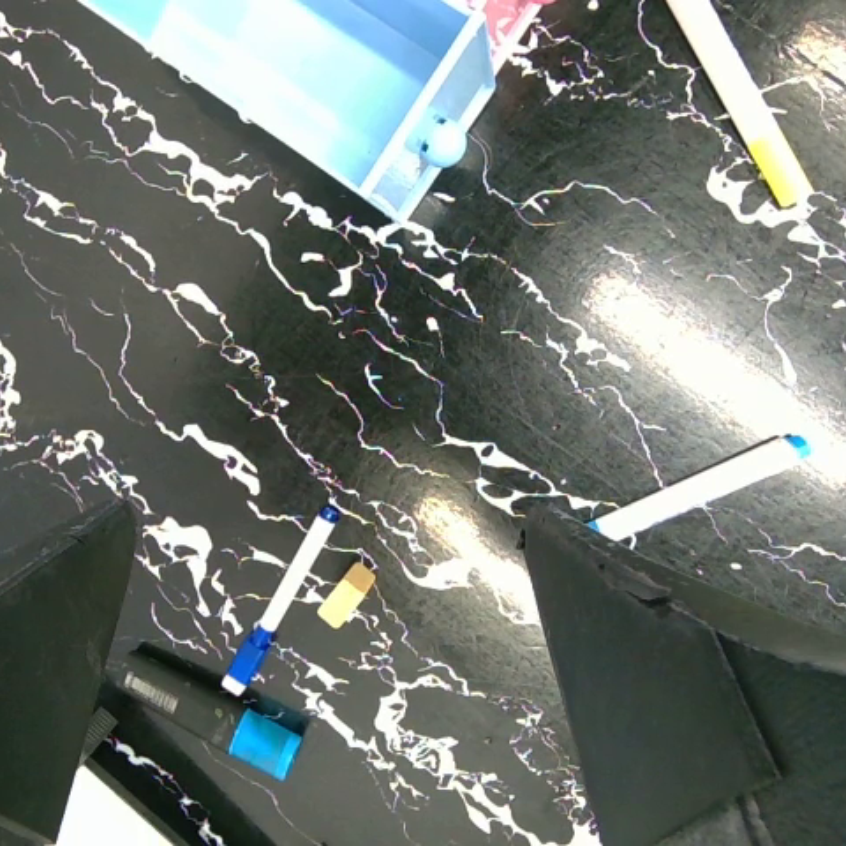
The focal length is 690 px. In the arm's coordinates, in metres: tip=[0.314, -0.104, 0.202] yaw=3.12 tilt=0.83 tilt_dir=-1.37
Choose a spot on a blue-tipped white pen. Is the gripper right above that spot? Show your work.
Blue-tipped white pen: pixel (251, 656)
Where the gripper would land: (426, 446)
Gap right in the picture ≈ -0.088 m
Gap up in the picture ≈ -0.111 m
Picture right, in the arm's axes = (cos(yaw), sin(yaw)) = (cos(3.12), sin(3.12)) = (-1.000, 0.022)
Picture up, in the arm's axes = (-sin(yaw), cos(yaw)) = (-0.022, -1.000)
Move = gap right × picture right + gap up × picture up = -0.088 × (-1.000, 0.022) + (-0.111) × (-0.022, -1.000) = (0.090, 0.109) m
Target = tip + move = (0.314, -0.104) + (0.090, 0.109) = (0.404, 0.005) m
Distance to move = √(0.090² + 0.109²) = 0.141 m
Lined up (within 0.02 m)? 0.141 ≥ 0.02, so no
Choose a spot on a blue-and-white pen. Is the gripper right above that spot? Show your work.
Blue-and-white pen: pixel (779, 453)
Where the gripper would land: (426, 446)
Gap right in the picture ≈ 0.153 m
Gap up in the picture ≈ 0.002 m
Picture right, in the arm's axes = (cos(yaw), sin(yaw)) = (cos(3.12), sin(3.12)) = (-1.000, 0.022)
Picture up, in the arm's axes = (-sin(yaw), cos(yaw)) = (-0.022, -1.000)
Move = gap right × picture right + gap up × picture up = 0.153 × (-1.000, 0.022) + 0.002 × (-0.022, -1.000) = (-0.153, 0.001) m
Target = tip + move = (0.314, -0.104) + (-0.153, 0.001) = (0.161, -0.103) m
Distance to move = √((-0.153)² + 0.001²) = 0.153 m
Lined up (within 0.02 m)? 0.153 ≥ 0.02, so no
